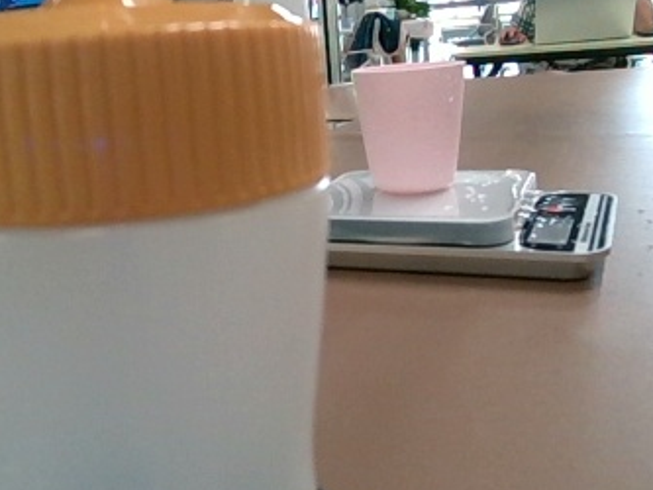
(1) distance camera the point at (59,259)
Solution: I'd say 7.0cm.
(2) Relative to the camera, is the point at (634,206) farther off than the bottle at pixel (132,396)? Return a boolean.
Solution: true
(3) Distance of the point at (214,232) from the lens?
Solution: It's roughly 7.3cm from the lens.
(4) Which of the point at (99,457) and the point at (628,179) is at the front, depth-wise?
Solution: Going with the point at (99,457).
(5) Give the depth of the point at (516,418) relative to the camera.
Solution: Depth: 30.8cm.
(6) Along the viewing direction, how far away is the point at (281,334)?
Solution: Close to 8.4cm.
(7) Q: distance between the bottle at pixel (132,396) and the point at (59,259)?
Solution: Somewhere around 1.5cm.
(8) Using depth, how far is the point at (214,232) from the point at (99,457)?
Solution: Straight line: 2.6cm.
